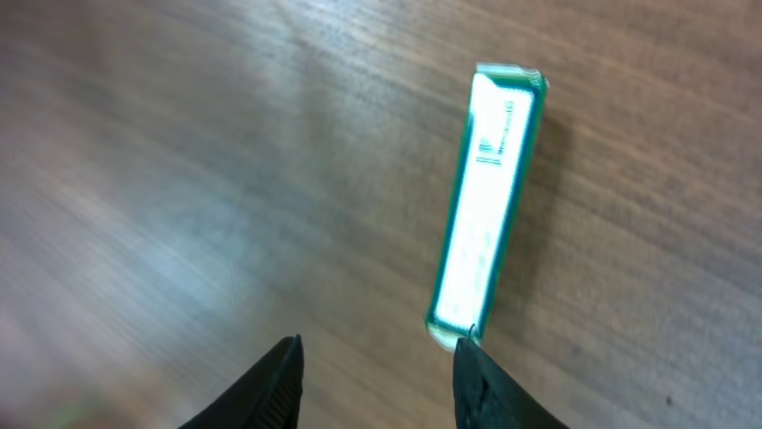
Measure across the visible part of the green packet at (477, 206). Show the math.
Physical size ≈ 2.2 cm
Edges: (451, 201), (514, 214)
Size in the image = √((514 - 451)² + (214 - 201)²) = 64 px
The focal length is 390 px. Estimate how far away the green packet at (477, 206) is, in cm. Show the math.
Distance from the camera = focal length × physical size / size in the image = 390 × 2.2 / 64 = 13.4 cm
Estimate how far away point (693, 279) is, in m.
0.15
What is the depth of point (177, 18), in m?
0.20
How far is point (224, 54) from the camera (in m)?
0.20
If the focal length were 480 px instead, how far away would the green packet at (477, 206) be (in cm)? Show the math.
Distance from the camera = focal length × physical size / size in the image = 480 × 2.2 / 64 = 16.5 cm
